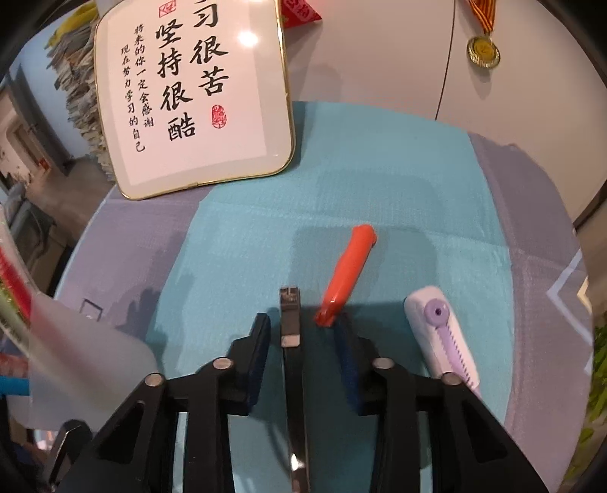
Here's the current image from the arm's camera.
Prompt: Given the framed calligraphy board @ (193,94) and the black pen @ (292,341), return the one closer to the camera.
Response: the black pen

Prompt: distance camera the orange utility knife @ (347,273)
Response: 128 millimeters

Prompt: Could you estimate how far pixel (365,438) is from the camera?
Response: 93 millimeters

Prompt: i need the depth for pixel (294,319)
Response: 119 millimeters

